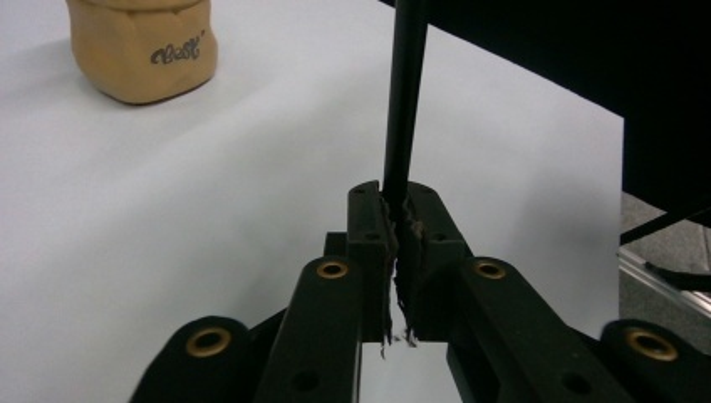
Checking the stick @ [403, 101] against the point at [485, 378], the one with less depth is the point at [485, 378].
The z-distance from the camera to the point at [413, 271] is 87 mm.
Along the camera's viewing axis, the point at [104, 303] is 154 mm out.
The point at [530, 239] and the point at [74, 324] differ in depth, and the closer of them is the point at [74, 324].
